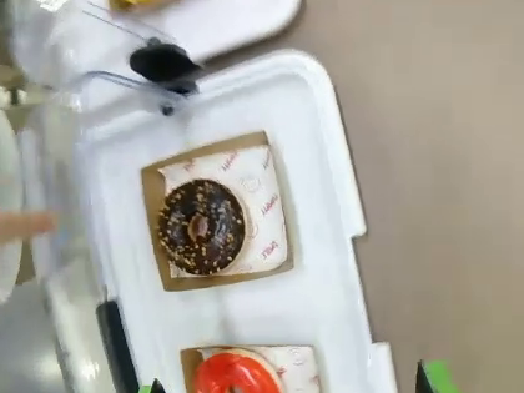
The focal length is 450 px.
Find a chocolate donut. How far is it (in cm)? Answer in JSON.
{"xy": [200, 218], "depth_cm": 43.2}
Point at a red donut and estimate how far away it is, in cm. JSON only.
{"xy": [240, 391], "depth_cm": 43.8}
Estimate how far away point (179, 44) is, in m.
0.45
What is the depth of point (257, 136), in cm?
41.5
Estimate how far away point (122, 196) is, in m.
0.49
